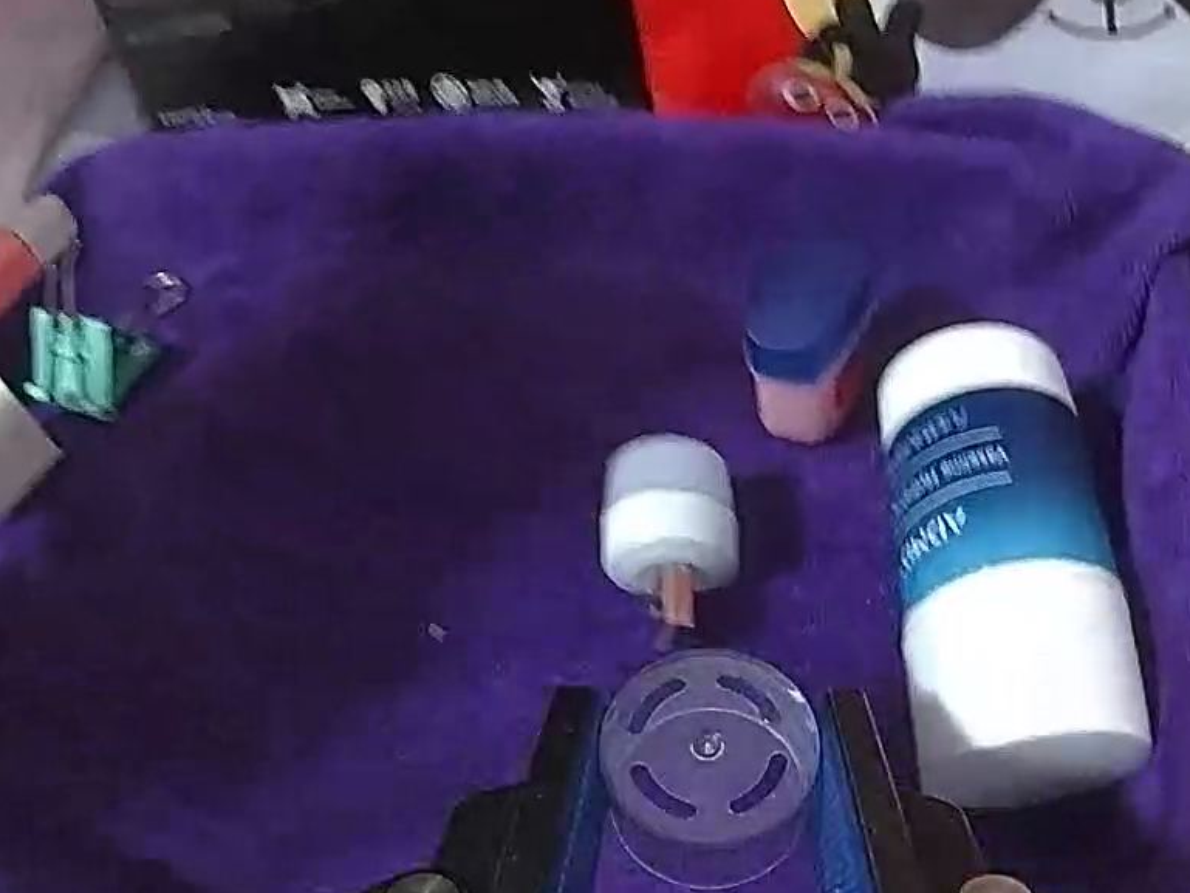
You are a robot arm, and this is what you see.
[request] Which way does the white cylinder located at 1020,641 travel if it's shoved inward, toward the photo's middle, left or right?
[reply] left
[request] To slip past the white cylinder located at 1020,641 without contact, should the gripper travel along the left or right part of the frame?
[reply] left
